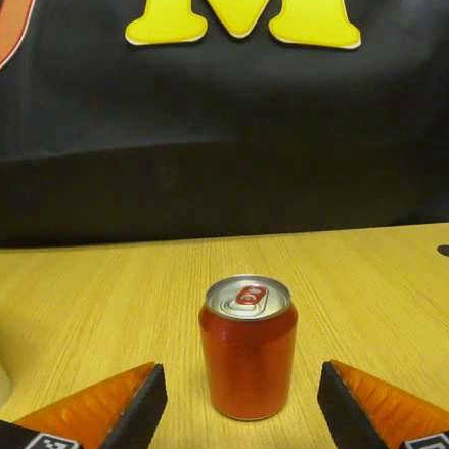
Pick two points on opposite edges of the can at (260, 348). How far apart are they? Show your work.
Physical size ≈ 5.2 cm
Opposite edges: (204, 348), (294, 348)
Size in pixels = 294 - 204 = 90 px
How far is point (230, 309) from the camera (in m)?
0.173
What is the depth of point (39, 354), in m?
0.255
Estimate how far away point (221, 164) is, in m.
0.469
